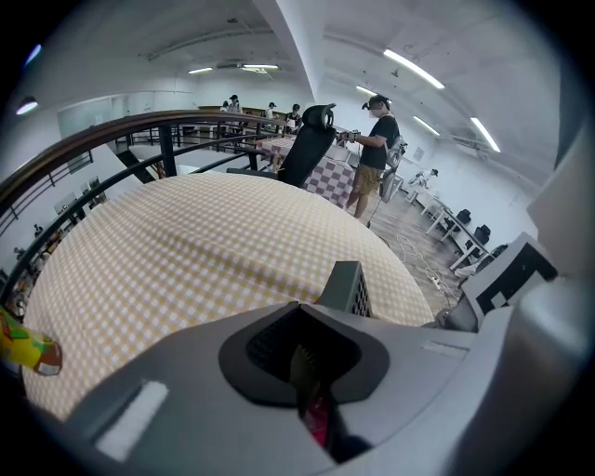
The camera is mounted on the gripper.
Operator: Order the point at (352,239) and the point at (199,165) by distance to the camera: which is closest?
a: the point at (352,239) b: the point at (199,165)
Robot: a
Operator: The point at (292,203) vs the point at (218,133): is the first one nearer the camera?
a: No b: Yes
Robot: b
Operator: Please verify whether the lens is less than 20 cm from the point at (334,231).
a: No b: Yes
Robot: a
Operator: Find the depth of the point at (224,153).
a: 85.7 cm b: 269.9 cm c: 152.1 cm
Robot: b
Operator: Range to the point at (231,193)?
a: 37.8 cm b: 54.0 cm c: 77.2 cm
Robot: a
